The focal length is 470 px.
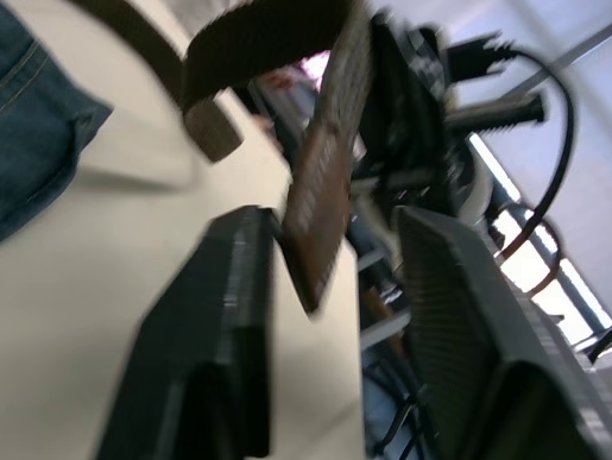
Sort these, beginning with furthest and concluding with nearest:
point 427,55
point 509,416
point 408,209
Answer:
point 427,55, point 408,209, point 509,416

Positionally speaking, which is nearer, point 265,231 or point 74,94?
point 265,231

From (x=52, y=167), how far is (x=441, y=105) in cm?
16.3

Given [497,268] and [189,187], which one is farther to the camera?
[189,187]

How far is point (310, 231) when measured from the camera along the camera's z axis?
0.302 ft

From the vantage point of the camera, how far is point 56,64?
22.7 centimetres

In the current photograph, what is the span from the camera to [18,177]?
0.177 meters

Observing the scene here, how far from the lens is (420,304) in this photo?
83 mm

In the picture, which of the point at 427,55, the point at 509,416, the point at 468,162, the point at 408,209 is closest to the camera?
the point at 509,416

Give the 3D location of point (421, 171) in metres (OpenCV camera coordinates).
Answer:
(0.049, -0.025, 0.201)

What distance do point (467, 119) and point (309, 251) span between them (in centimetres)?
14.8

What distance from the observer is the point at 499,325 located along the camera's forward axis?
61 millimetres

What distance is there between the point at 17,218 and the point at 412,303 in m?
0.150

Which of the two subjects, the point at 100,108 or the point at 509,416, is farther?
the point at 100,108

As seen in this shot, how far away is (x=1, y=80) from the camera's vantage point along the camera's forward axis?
0.196 m

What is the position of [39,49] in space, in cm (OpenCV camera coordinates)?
(-13.0, -8.8, 22.0)

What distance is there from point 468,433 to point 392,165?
0.487ft

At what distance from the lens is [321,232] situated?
0.096 metres

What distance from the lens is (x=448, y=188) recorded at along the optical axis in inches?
8.10

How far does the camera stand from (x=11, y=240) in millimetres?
162

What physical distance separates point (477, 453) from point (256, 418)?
0.102 feet

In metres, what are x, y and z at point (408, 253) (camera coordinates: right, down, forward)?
(0.019, 0.004, 0.089)

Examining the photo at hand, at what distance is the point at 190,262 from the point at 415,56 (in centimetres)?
13.6
